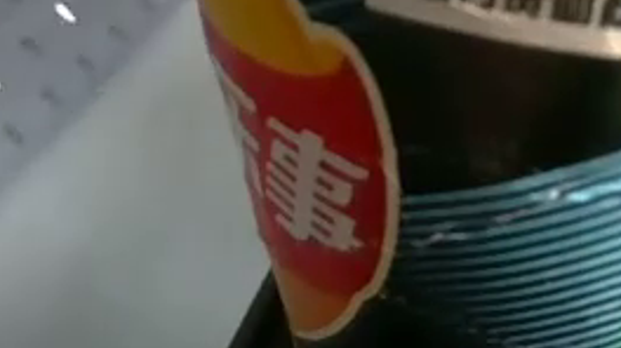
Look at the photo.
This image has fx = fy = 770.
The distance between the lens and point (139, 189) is 333 millimeters.
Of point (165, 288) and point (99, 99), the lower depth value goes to point (165, 288).
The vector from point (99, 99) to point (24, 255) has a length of 95 millimeters.
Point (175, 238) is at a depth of 309 millimeters.
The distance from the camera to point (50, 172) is 349 millimeters.
